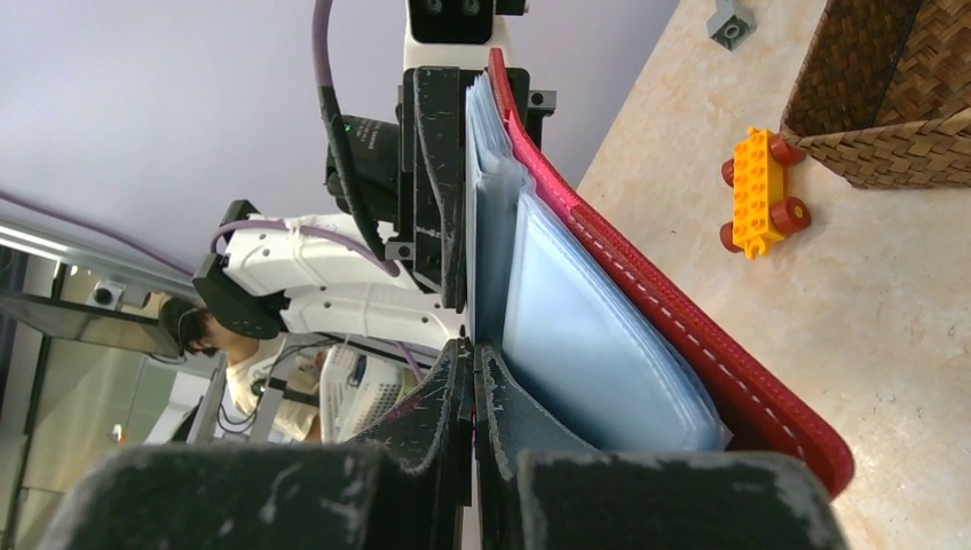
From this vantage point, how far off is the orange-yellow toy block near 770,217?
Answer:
374 mm
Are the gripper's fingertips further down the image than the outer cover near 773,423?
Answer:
no
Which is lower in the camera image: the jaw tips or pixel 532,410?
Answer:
pixel 532,410
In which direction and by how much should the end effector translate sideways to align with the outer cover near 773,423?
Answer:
right 50 mm
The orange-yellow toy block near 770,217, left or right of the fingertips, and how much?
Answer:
right 221 mm
